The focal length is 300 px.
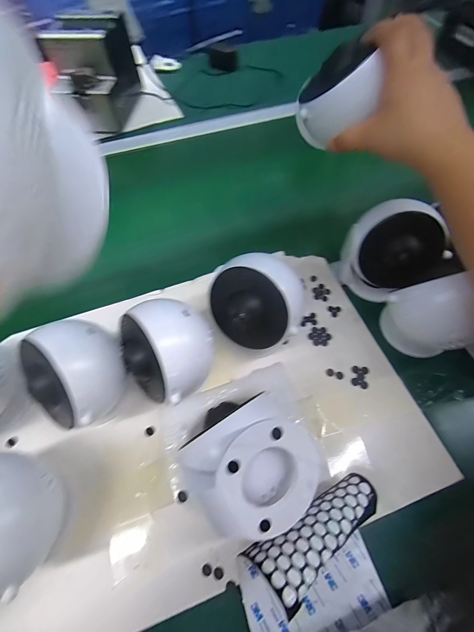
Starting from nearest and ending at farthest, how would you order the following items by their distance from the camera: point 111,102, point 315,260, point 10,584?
point 10,584 < point 315,260 < point 111,102

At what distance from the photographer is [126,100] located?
63.7cm

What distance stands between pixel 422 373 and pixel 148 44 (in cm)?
109.8

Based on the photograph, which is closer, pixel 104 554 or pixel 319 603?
pixel 319 603

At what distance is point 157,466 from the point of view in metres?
0.330

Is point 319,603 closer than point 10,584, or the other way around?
point 10,584

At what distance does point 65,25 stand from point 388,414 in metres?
0.886

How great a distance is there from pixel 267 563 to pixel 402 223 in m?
0.359

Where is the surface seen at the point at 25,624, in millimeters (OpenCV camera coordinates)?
(-188, 275, 269)

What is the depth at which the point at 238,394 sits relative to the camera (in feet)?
1.067

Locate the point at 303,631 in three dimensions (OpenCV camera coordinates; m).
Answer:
(0.057, 0.273, 0.261)

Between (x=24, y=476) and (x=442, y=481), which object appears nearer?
(x=24, y=476)

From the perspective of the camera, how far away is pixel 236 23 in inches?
35.10

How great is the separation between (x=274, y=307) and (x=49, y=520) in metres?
0.276

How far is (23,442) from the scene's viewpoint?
13.75 inches

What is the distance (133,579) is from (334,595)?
0.615ft

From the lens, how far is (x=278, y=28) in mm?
987

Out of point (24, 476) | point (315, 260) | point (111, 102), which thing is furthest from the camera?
point (111, 102)

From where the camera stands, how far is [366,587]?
27.4cm

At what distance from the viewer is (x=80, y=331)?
0.952ft

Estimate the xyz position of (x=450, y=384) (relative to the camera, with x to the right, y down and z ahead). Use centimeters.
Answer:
(26.4, 8.4, 37.2)

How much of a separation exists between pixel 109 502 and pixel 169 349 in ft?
0.609

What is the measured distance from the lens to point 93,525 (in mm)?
309
